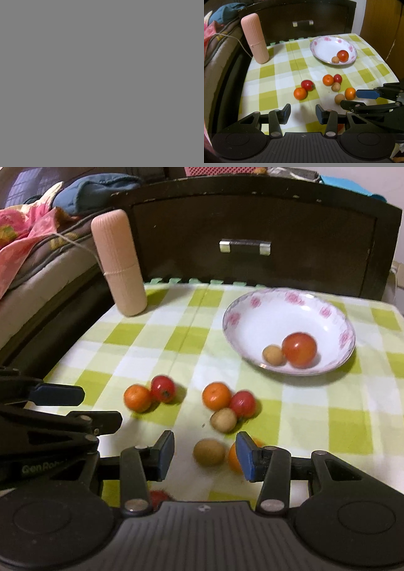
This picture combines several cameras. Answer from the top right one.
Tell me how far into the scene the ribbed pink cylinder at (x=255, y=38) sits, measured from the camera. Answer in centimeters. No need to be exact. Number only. 23
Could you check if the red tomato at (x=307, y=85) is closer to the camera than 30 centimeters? Yes.
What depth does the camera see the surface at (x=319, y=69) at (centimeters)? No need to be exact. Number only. 30
